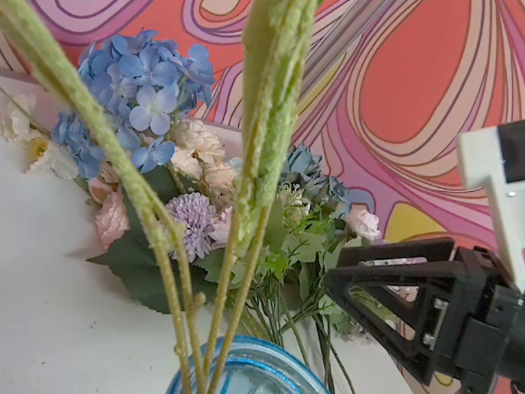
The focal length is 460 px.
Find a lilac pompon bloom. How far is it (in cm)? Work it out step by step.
Location: (190, 207)
Edge pixels: (184, 195), (210, 252)
Size in pixels = √((210 − 184)² + (252 − 195)²) = 63 px
Real size ≈ 5.6 cm
Depth = focal length × real size / size in pixels = 460 × 5.6 / 63 = 40.9 cm
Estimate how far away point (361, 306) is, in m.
0.284
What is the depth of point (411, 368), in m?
0.269
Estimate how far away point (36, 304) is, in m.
0.377
